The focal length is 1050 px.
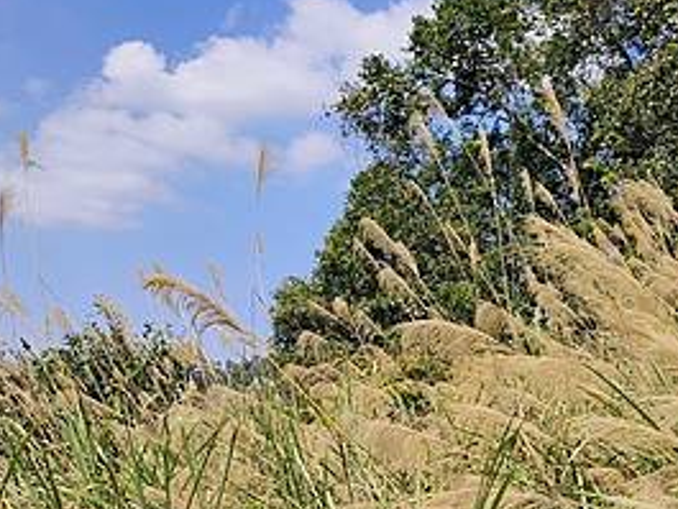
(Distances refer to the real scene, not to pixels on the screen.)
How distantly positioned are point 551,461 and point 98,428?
5.03 ft

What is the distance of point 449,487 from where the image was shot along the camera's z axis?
2.80 meters

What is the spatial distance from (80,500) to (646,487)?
5.77 feet

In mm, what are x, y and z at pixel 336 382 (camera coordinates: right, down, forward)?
(-8, 464, 3781)

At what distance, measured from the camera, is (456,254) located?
3.61 meters

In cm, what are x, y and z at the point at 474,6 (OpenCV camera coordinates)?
(195, -352, 1527)

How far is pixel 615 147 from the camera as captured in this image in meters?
11.0

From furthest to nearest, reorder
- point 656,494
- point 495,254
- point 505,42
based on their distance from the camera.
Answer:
point 505,42 > point 495,254 > point 656,494

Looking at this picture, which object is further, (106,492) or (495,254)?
(495,254)

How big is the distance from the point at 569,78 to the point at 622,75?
1.98 feet

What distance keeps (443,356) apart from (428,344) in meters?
0.30

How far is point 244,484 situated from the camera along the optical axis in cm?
304

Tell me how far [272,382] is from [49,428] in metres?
0.87

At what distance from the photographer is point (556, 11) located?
13313 millimetres

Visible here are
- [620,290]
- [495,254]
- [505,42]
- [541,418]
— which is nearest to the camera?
[620,290]

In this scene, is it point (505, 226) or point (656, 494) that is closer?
point (656, 494)

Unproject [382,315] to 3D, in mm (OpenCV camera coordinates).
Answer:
(461, 651, 11028)

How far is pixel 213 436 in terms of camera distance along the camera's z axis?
3.04 metres

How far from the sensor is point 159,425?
11.1ft

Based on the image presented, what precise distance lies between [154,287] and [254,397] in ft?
2.48

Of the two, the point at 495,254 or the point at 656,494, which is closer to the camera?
the point at 656,494

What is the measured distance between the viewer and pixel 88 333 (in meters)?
3.99

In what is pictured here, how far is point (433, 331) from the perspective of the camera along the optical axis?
2994 mm
